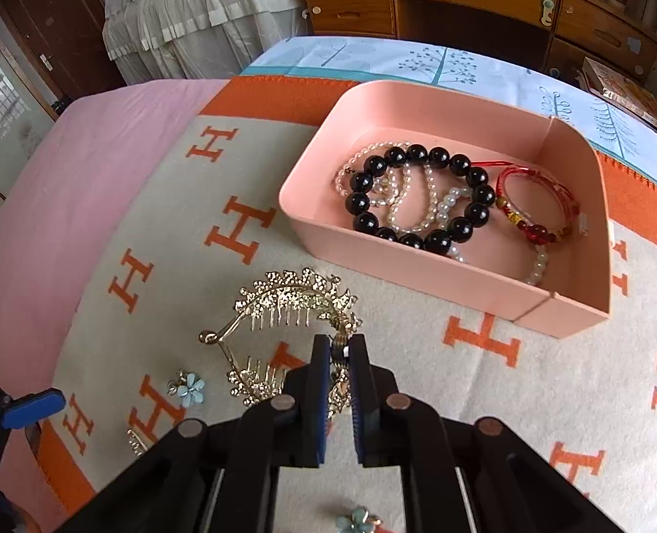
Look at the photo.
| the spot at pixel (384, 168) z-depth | 18.2 cm |
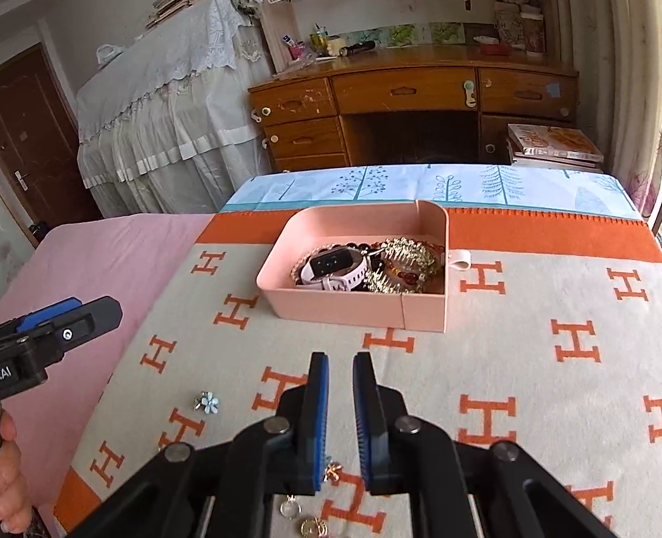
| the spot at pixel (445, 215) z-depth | 29.6 cm |
